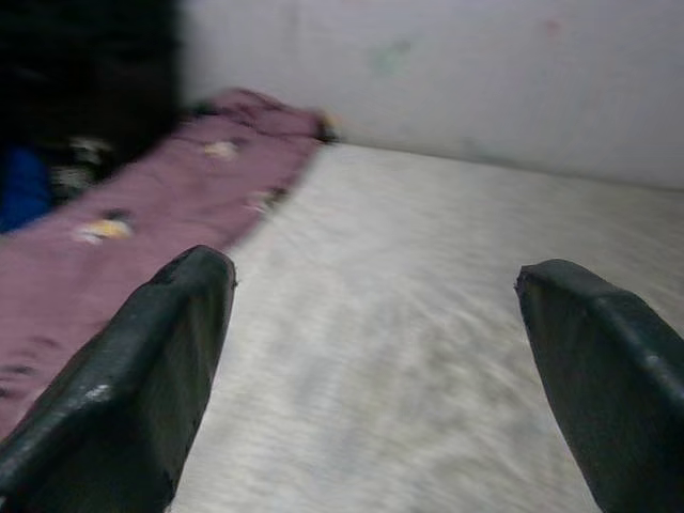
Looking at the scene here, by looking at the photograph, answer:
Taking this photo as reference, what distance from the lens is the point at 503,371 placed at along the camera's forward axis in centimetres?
63.4

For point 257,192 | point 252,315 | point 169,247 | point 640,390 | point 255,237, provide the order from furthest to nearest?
point 257,192, point 255,237, point 169,247, point 252,315, point 640,390

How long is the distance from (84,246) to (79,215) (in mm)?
138

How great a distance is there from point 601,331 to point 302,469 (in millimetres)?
490

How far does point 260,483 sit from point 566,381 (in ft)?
1.557

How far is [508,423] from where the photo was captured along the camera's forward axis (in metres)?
0.558

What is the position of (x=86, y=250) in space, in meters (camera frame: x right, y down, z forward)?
(-0.487, -0.001, 0.818)

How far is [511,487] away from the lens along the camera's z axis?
1.598 ft

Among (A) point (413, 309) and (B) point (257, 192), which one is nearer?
(A) point (413, 309)

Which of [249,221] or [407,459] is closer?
[407,459]

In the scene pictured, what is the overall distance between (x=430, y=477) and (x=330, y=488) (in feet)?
0.374

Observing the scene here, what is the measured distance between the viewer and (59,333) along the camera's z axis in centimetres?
61.6

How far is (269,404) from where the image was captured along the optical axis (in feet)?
1.849

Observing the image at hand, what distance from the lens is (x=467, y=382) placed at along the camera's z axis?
614mm

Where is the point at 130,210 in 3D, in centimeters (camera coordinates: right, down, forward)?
(-46.6, -9.0, 94.9)

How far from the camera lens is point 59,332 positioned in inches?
24.25

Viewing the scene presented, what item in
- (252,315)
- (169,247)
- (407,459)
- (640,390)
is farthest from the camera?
(169,247)

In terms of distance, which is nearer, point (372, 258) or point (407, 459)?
point (407, 459)

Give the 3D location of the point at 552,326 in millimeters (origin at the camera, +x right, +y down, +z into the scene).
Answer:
(42, 15, 88)

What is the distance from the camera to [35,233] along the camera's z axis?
862 mm

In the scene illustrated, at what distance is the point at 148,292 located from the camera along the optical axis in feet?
0.239

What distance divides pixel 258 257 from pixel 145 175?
17.34 inches

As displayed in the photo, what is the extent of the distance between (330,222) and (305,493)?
0.603 metres
